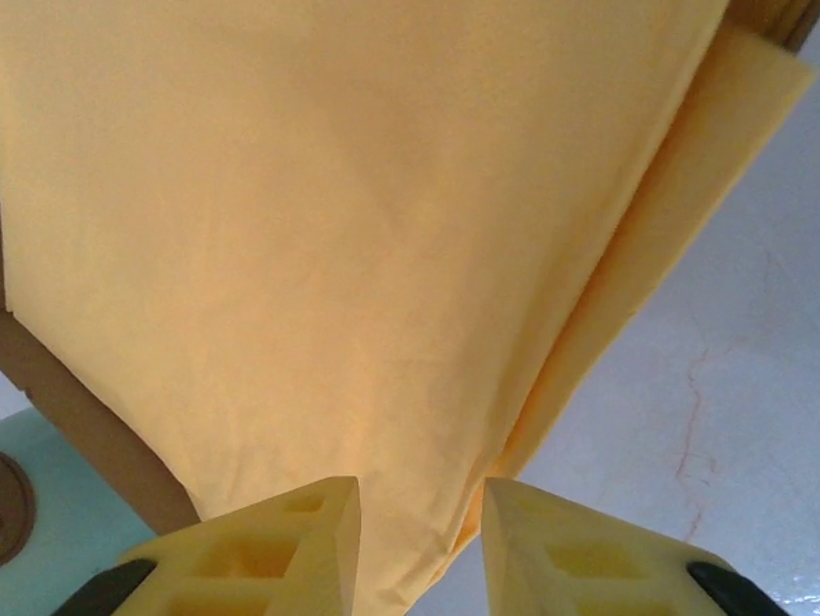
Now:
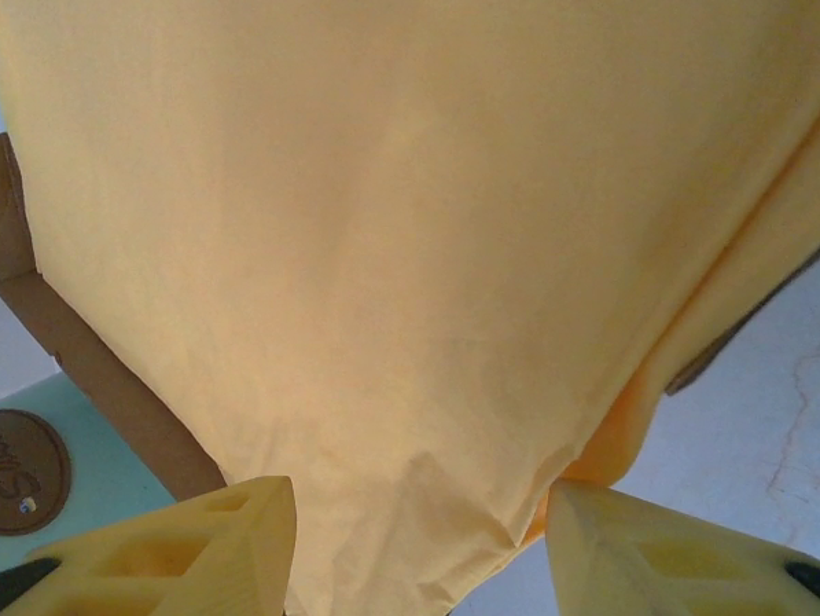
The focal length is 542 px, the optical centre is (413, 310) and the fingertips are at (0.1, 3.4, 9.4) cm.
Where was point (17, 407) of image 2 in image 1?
out of view
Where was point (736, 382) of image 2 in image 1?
[646, 386]
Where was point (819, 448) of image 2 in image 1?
[712, 436]
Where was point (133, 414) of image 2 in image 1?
[106, 444]
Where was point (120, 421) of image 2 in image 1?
[92, 451]
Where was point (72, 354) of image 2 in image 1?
[42, 388]
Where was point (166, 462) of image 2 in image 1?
[137, 491]
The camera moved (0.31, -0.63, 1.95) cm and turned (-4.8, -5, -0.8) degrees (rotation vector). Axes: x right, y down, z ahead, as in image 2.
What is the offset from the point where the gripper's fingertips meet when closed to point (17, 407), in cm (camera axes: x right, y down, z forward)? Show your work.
In image 1: out of view, so can't triangulate
Depth: about 21.9 cm
Right of the camera: about -16.3 cm
Down from the camera: about 4.0 cm
Offset = (right, down, depth) - fingertips = (-16.3, 4.0, 21.9) - (0.1, 3.4, 9.4) = (-16.4, 0.6, 12.5) cm
Is that point where the fingertips would close? no
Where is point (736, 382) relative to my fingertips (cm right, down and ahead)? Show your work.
In image 1: (646, 386)
Lens distortion: small
Corrected for the turn = (646, 386) rotated by (4.8, 5, 0.8) degrees = (701, 346)
Parallax in y = 346 - 382 = -36 px
Pixels from centre = 346 - 310 = 36 px
Depth = (focal length * move down - pixels from centre * move ahead) / parallax = (542 * (-0.63) - 36 * 1.95) / (-36) = (-341.46 - 70.2) / (-36) = -411.66 / (-36) = 11.4 cm
Right of the camera = (x - centre x) * depth / focal length = (736 - 413) * 11.4 / 542 = 6.8 cm
Down from the camera = (y - centre y) * depth / focal length = (382 - 310) * 11.4 / 542 = 1.5 cm
Offset = (right, down, depth) - fingertips = (6.8, 1.5, 11.4) - (0.1, 3.4, 9.4) = (6.7, -1.9, 2.0) cm
Is that point where the fingertips would close? no
